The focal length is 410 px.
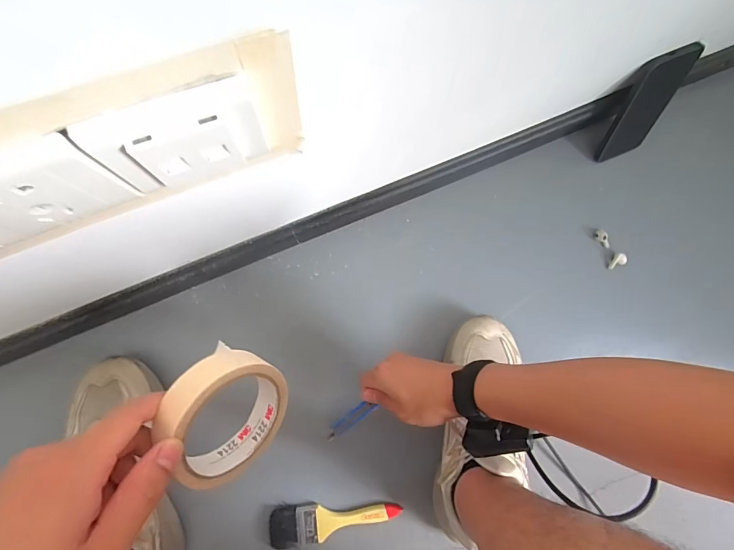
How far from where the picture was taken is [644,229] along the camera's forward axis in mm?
898

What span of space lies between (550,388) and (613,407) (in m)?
0.055

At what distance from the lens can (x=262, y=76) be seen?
8.39 inches

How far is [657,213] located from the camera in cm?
91.4

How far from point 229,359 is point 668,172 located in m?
1.015

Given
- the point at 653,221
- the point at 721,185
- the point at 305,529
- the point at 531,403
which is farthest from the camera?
the point at 653,221

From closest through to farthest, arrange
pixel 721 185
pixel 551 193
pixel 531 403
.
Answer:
pixel 531 403 < pixel 551 193 < pixel 721 185

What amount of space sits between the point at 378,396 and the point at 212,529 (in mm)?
307

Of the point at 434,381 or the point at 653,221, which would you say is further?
the point at 653,221

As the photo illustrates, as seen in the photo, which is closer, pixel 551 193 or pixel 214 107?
pixel 214 107

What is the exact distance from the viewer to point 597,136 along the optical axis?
0.581 metres

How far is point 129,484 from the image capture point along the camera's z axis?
23.7 centimetres

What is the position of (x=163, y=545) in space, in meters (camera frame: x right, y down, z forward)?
(-0.243, 0.326, 0.495)

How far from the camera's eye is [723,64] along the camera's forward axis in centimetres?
61.3

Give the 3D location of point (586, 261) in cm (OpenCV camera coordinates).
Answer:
(34.0, -1.9, 62.5)

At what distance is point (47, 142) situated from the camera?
0.653ft

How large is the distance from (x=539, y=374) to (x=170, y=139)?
0.326 metres

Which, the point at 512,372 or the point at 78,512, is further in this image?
the point at 512,372

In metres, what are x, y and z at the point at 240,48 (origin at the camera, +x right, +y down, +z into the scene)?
(-0.056, -0.102, 0.193)

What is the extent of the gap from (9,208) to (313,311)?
1.272 feet

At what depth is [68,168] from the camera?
217 millimetres

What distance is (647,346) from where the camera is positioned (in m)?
0.777

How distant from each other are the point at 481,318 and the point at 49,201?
46.3cm
